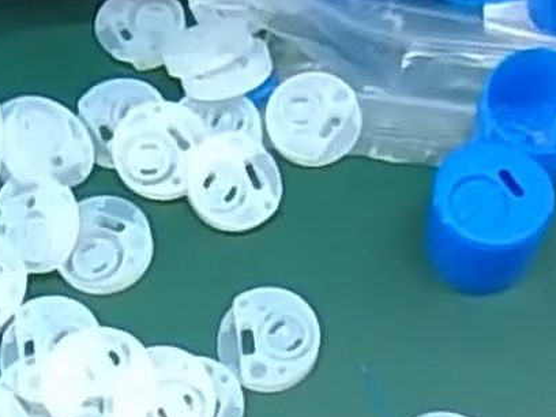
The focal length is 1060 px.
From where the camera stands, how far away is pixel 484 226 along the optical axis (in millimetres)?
254

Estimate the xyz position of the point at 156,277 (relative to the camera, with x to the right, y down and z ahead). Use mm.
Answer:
(-32, 18, 284)

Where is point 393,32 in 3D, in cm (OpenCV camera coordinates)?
(3.3, -5.0, 30.1)

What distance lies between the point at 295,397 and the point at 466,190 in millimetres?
66

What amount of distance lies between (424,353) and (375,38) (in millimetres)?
91

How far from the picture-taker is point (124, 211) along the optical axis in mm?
287

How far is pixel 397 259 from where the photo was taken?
283mm

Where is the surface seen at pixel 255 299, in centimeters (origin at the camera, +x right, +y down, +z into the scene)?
(-0.6, 2.3, 27.2)

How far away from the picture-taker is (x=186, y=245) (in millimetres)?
285

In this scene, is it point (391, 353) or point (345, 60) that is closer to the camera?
point (391, 353)

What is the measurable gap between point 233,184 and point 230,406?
6.0 cm

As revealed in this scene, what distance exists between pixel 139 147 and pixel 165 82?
0.025 meters

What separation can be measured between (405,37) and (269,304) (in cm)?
8.7

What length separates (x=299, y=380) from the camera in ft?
0.868

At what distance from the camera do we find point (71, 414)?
0.252 metres

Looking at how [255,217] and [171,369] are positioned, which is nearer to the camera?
[171,369]

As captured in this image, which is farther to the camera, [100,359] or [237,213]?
[237,213]

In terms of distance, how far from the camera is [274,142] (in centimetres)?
29.5

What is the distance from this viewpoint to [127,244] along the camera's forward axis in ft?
0.931

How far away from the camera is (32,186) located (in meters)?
0.278

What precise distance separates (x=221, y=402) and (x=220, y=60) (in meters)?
0.095
